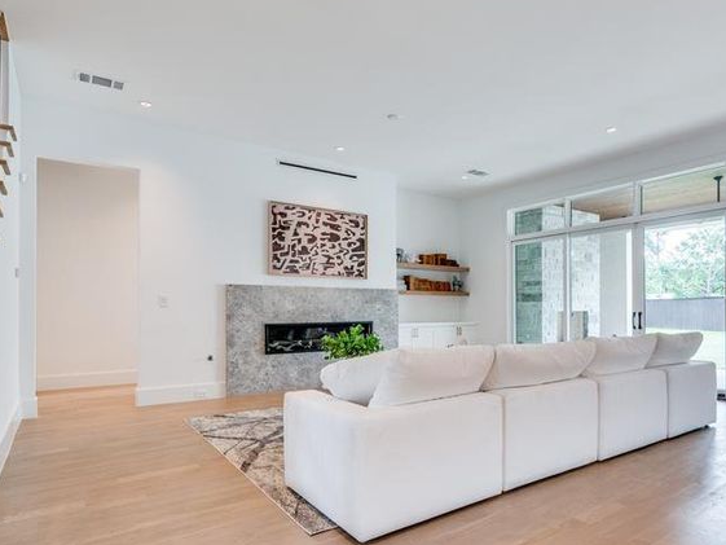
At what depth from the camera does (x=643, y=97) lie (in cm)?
425

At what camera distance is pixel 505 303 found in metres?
7.61

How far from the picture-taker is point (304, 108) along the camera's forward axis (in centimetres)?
504

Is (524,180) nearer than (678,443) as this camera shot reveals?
No

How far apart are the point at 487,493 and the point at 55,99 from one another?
5447 millimetres

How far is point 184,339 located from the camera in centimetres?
570

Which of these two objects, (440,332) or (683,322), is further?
(440,332)

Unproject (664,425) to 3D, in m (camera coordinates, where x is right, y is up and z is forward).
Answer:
(2.30, -1.16, 3.22)

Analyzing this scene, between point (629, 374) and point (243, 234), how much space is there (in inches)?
183

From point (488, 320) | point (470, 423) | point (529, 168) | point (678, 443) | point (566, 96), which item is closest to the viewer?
point (470, 423)

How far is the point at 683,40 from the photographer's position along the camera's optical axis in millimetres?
3322

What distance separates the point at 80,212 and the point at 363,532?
6271mm

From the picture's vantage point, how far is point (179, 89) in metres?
4.82

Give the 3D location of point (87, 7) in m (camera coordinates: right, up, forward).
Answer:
(-1.76, 1.72, 3.63)

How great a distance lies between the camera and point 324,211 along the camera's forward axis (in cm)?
667

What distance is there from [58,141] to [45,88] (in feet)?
1.59

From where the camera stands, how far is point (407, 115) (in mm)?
5066

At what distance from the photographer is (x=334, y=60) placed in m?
4.05

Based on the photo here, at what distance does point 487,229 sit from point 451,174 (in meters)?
1.44

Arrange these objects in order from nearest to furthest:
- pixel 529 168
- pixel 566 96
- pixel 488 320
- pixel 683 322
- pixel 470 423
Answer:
pixel 470 423, pixel 566 96, pixel 683 322, pixel 529 168, pixel 488 320

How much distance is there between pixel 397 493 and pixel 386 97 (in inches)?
146

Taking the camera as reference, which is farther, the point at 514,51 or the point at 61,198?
the point at 61,198

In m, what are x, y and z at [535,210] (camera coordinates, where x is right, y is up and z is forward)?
(2.78, 0.98, 7.36)
